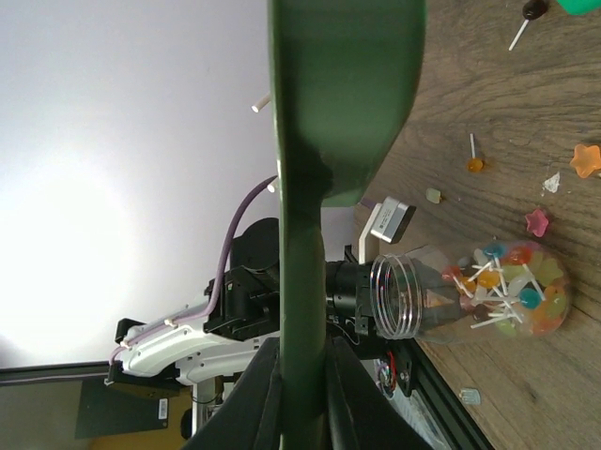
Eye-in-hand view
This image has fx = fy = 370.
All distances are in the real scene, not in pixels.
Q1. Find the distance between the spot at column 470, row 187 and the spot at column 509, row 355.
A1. about 0.164 metres

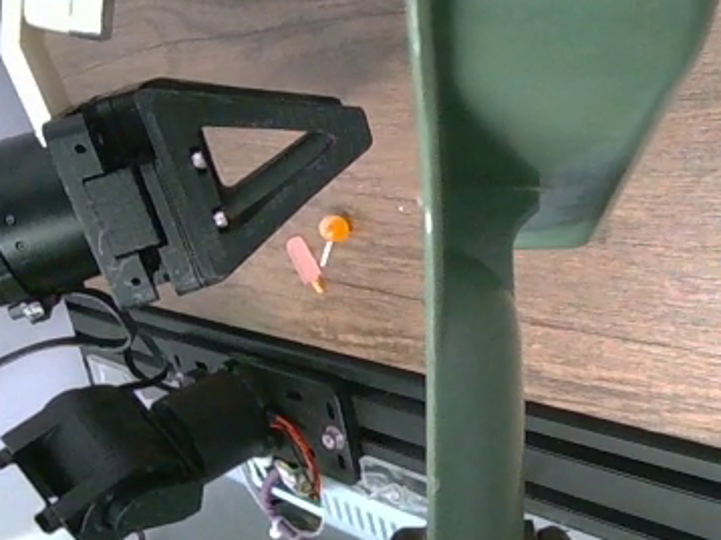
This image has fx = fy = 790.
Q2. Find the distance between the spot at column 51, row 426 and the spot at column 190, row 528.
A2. about 0.314 metres

